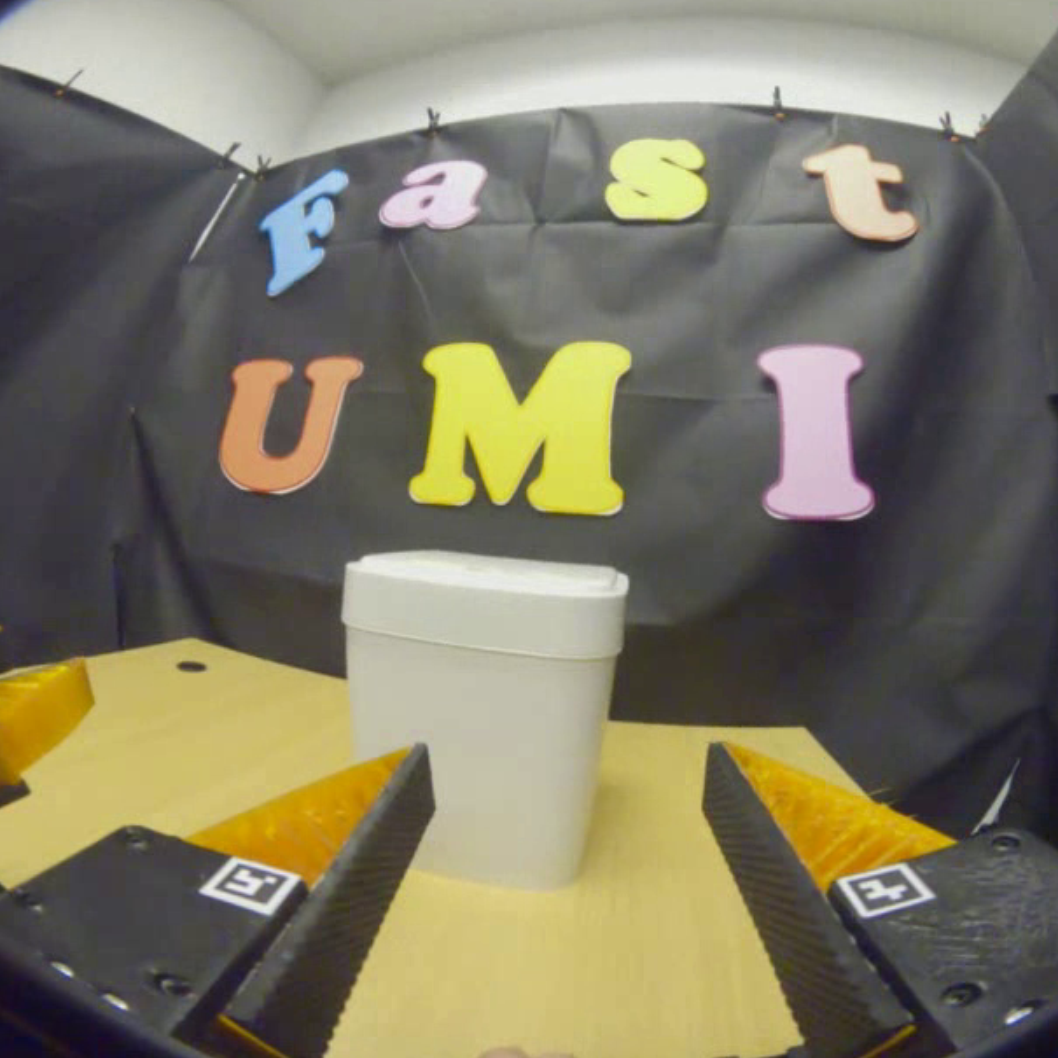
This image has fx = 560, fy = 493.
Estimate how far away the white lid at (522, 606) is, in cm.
37.4
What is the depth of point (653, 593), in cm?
81.0
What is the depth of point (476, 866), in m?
0.344
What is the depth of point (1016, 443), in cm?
68.3
